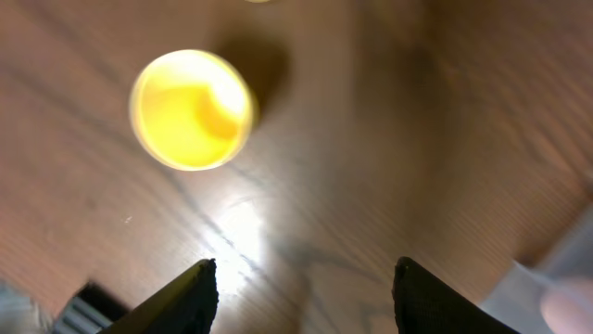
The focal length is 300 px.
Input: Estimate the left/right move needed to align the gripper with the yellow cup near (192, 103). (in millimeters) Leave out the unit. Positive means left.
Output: 93
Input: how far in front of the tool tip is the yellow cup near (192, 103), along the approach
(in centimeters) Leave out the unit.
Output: 19.1
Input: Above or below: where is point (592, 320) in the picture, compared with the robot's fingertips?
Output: below
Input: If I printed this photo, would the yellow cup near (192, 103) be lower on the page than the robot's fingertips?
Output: no
